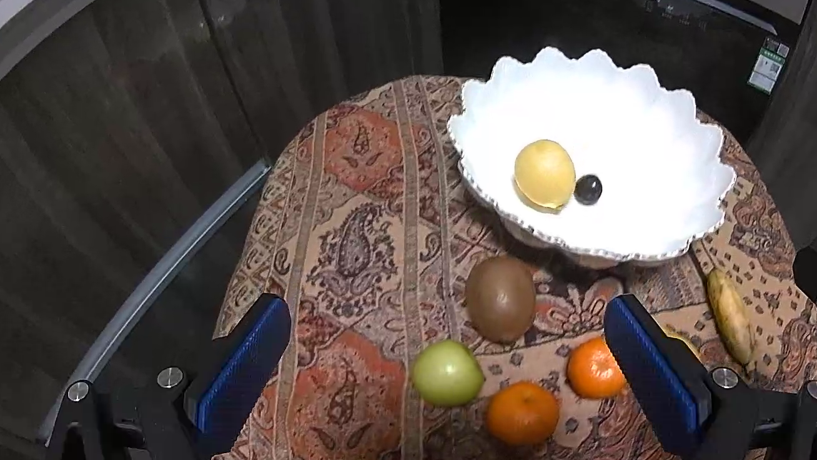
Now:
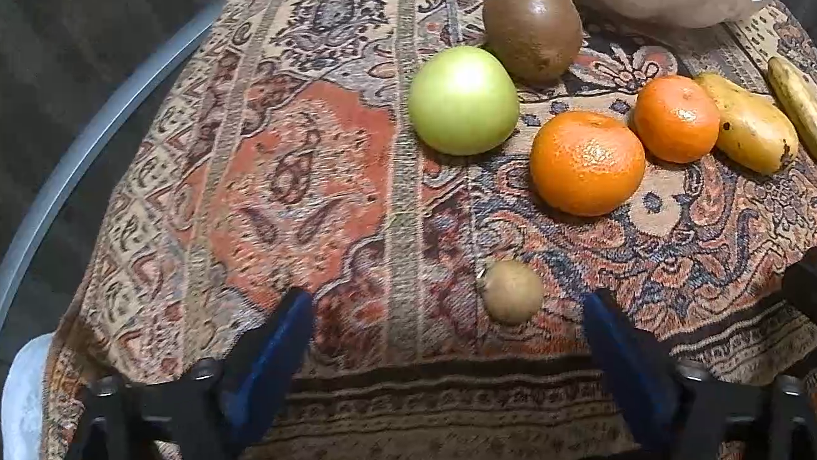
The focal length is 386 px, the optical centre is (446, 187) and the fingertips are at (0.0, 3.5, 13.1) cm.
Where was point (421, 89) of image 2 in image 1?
[420, 368]
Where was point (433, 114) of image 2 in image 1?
[428, 385]
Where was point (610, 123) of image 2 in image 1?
[538, 396]
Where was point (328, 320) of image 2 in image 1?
out of view
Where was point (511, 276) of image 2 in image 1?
out of view
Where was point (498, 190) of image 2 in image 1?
[469, 421]
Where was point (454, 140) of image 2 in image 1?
[442, 399]
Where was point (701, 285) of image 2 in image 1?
out of view
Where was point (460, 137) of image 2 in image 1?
[446, 397]
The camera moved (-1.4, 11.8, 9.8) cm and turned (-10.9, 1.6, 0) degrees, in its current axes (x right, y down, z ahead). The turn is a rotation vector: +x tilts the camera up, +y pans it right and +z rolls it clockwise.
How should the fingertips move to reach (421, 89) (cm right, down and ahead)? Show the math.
Same point in image 1: (420, 368)
Lens distortion: too large to triangulate
Depth: about 15.4 cm
Right of the camera = (x - centre x) * depth / focal length = (421 - 446) * 15.4 / 386 = -1.0 cm
Down from the camera = (y - centre y) * depth / focal length = (89 - 187) * 15.4 / 386 = -3.9 cm
Offset = (right, down, depth) - fingertips = (-1.0, -3.9, 15.4) - (0.0, 3.5, 13.1) = (-1.0, -7.4, 2.3) cm
Would the fingertips close on that exact spot? no
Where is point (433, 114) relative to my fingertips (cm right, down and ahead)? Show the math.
Same point in image 1: (428, 385)
Lens distortion: too large to triangulate
Depth: about 15.3 cm
Right of the camera = (x - centre x) * depth / focal length = (433 - 446) * 15.3 / 386 = -0.5 cm
Down from the camera = (y - centre y) * depth / focal length = (114 - 187) * 15.3 / 386 = -2.9 cm
Offset = (right, down, depth) - fingertips = (-0.5, -2.9, 15.3) - (0.0, 3.5, 13.1) = (-0.5, -6.4, 2.2) cm
Would the fingertips close on that exact spot? no
